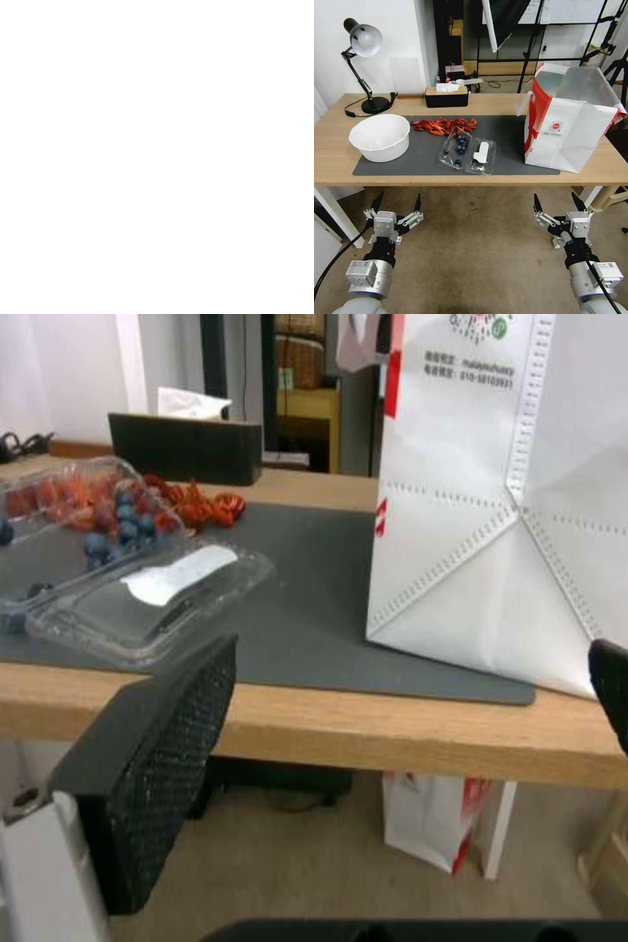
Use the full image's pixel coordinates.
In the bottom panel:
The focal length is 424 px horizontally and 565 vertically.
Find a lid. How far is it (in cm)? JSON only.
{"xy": [165, 592], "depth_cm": 38.4}
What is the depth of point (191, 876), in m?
1.09
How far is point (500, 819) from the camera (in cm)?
107.5
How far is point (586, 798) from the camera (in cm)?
138.8
